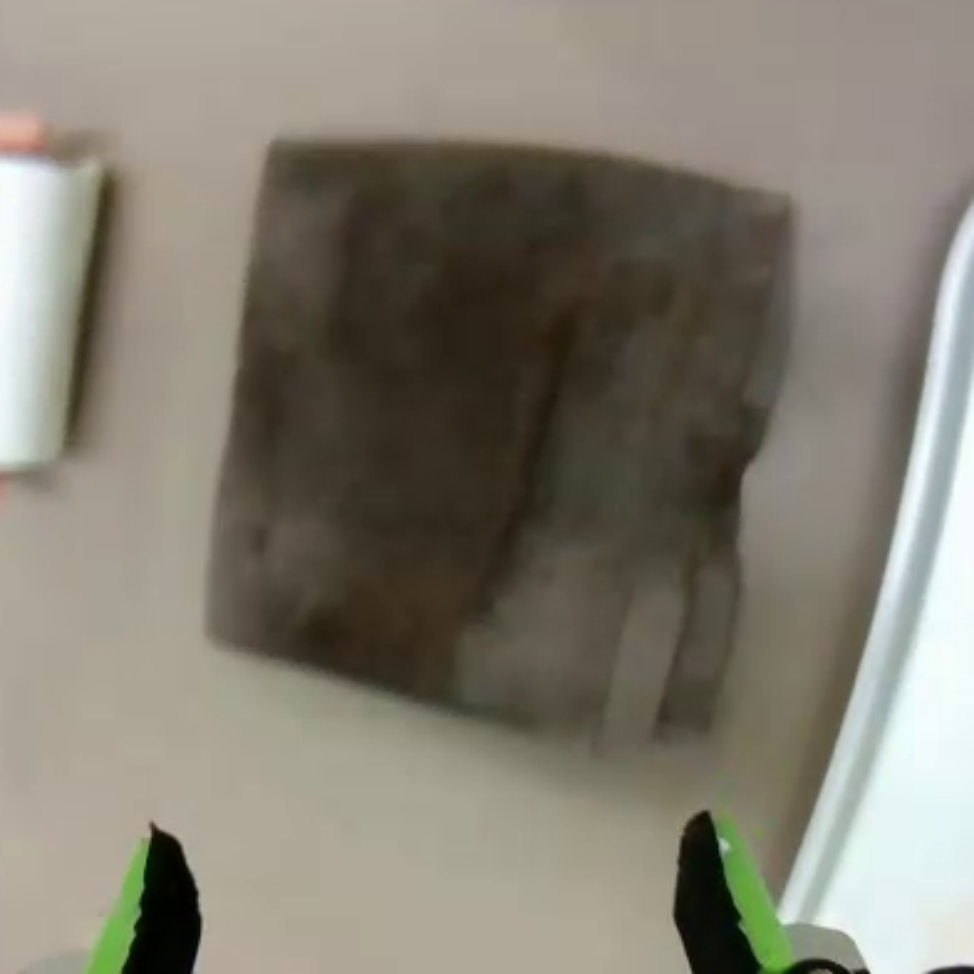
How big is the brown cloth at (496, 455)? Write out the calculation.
Actual size ≈ 16.6 cm
Edge pixels: (460, 707), (540, 150)
Apparent size = √((540 − 460)² + (707 − 150)²) = 563 px
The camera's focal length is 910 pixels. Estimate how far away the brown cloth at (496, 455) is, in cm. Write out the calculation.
Distance from the camera = focal length × actual size / apparent size = 910 × 16.6 / 563 = 26.8 cm
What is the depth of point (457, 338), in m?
0.258
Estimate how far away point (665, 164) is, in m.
0.234
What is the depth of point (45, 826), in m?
0.365
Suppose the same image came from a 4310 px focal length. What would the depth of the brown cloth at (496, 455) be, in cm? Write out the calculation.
Distance from the camera = focal length × actual size / apparent size = 4310 × 16.6 / 563 = 127.1 cm
